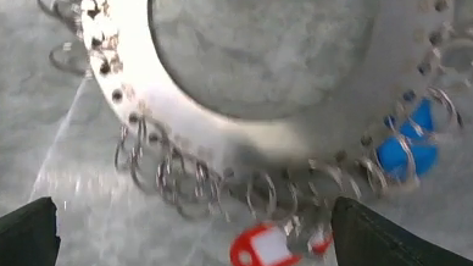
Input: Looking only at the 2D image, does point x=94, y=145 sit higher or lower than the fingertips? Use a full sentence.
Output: In the 2D image, point x=94, y=145 appears higher than the fingertips.
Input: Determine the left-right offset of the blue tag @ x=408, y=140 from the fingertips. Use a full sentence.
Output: Centering the tool tip on the blue tag @ x=408, y=140 calls for a sideways translation of 8.3 centimetres to the right.
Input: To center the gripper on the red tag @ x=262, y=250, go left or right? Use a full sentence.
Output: Relative to the end effector, the red tag @ x=262, y=250 falls on the right.
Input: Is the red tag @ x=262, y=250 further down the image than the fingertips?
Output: Yes.
